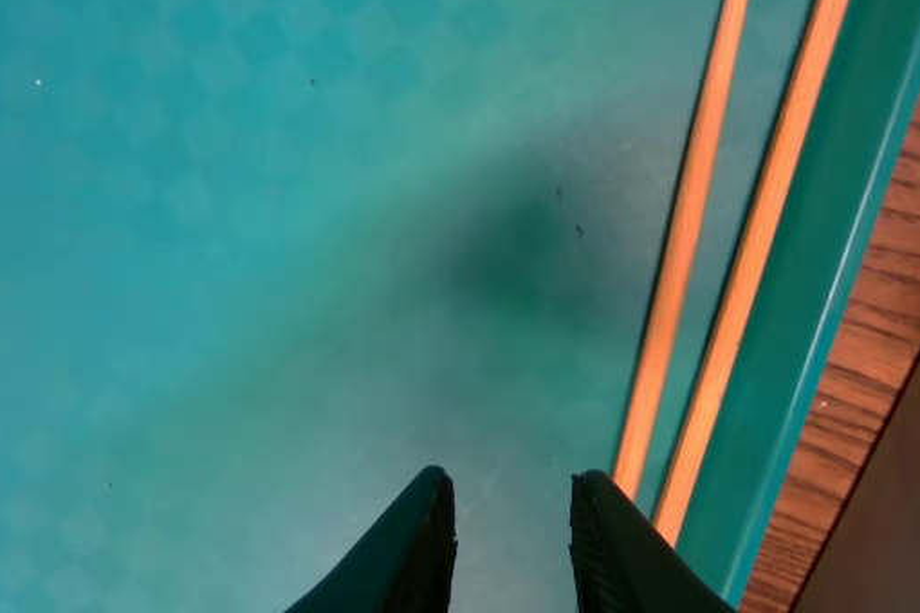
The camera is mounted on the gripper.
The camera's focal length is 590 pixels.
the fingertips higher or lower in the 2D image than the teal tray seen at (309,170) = lower
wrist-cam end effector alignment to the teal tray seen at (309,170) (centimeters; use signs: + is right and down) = [-5.2, -3.6]
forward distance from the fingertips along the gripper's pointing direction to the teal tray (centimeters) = 7.7
